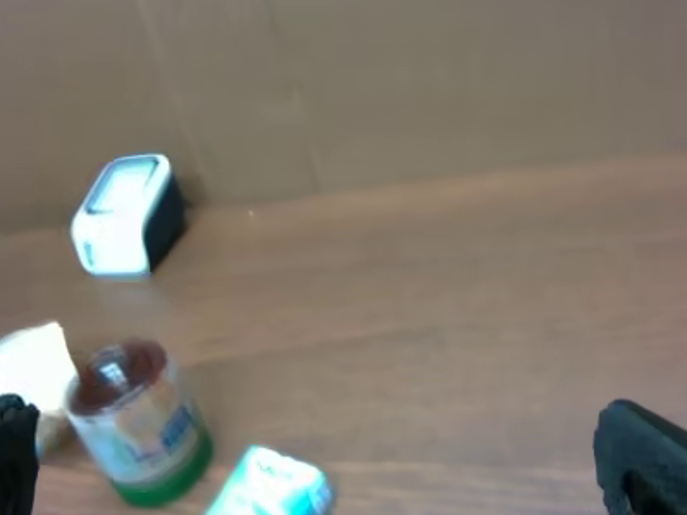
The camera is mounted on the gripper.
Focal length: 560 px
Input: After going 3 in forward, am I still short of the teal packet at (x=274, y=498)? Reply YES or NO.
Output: YES
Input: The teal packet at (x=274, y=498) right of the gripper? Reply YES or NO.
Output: NO
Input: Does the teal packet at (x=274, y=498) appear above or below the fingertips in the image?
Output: below
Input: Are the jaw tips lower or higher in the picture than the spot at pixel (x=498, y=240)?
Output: lower
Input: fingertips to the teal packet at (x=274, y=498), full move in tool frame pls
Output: 1.2 in to the left, then 7.6 in down, then 5.6 in forward
